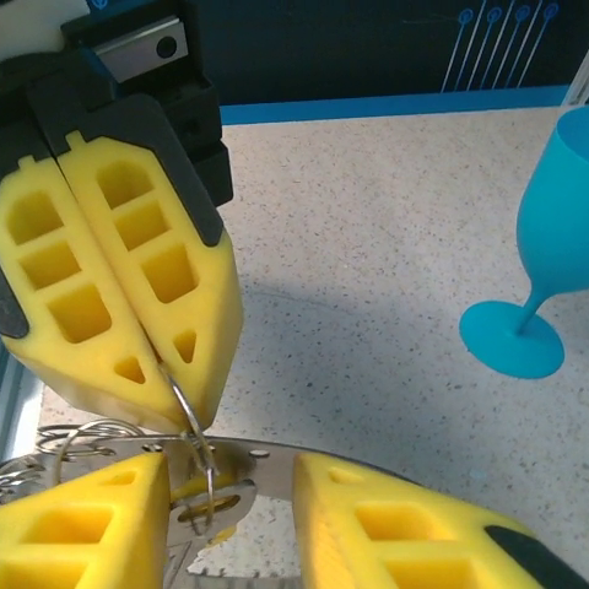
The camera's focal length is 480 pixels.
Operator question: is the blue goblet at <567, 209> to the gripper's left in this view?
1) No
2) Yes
1) No
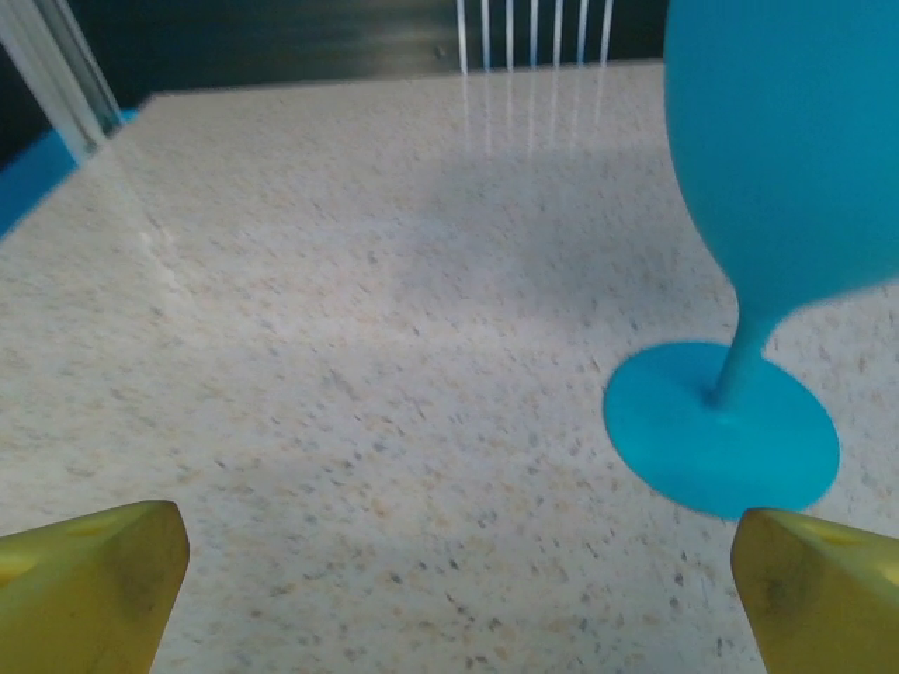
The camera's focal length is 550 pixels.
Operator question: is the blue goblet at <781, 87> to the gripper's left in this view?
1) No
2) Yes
1) No
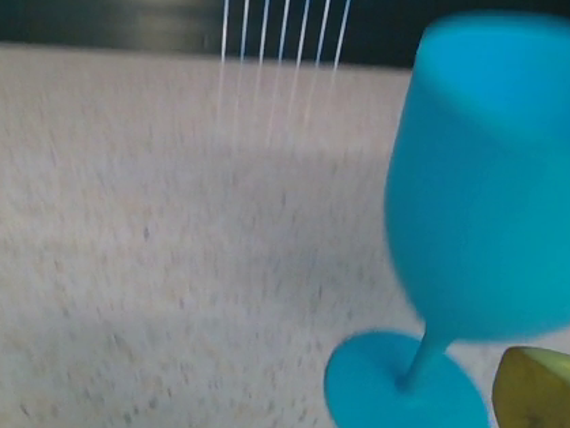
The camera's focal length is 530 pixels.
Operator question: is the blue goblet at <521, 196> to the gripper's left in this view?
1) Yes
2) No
2) No
